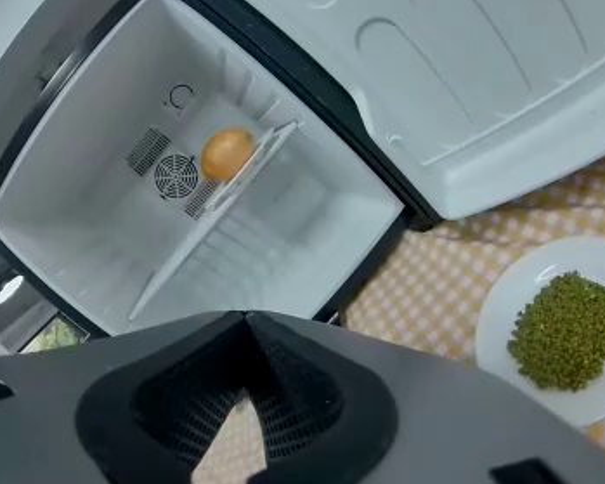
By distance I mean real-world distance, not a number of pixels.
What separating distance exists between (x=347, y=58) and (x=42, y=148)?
36.2 cm

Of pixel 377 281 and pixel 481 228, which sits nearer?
pixel 481 228

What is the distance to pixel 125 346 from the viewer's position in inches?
2.73

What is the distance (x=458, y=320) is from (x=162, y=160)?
0.49m

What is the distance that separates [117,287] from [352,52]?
432 millimetres

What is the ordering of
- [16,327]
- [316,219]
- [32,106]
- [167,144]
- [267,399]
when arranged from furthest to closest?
[16,327]
[316,219]
[167,144]
[32,106]
[267,399]

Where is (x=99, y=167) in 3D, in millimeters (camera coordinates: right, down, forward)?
(-357, -121, 363)

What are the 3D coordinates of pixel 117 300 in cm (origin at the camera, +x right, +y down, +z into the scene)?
(-26.0, 9.7, 32.3)

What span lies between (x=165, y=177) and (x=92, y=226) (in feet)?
0.55

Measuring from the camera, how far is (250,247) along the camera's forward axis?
0.52 metres

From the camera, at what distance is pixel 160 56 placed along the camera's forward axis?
0.28 m

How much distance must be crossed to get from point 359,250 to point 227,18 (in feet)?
1.04

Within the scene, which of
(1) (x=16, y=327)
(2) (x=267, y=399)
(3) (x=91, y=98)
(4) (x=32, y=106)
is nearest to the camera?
(2) (x=267, y=399)

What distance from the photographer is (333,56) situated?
0.19 m

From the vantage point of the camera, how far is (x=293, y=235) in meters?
0.53

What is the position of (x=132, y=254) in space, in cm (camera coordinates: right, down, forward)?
(-31.6, 3.5, 43.4)

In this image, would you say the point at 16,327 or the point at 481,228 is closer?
the point at 481,228

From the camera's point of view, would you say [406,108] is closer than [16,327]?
Yes

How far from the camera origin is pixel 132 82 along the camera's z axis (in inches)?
10.66

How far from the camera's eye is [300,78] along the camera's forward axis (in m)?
0.21

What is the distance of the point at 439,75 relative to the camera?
0.18m

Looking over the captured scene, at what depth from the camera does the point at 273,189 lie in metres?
0.49

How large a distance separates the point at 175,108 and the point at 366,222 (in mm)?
383
